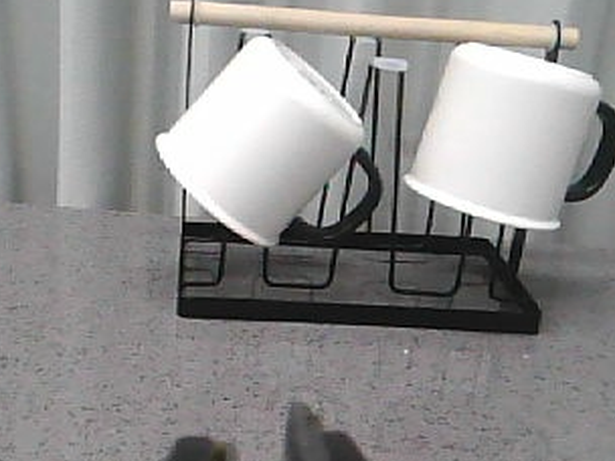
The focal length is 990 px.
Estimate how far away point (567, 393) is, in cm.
56.0
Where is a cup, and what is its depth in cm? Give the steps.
Location: (508, 122)
Opposite edges: (493, 220), (546, 60)
Apparent size = √((546 − 493)² + (220 − 60)²) = 169 px
Real size ≈ 8.9 cm
Distance = focal length × real size ÷ apparent size = 990 × 8.9 ÷ 169 = 52.1 cm
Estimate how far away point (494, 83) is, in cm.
53.6
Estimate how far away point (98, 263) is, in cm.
67.5
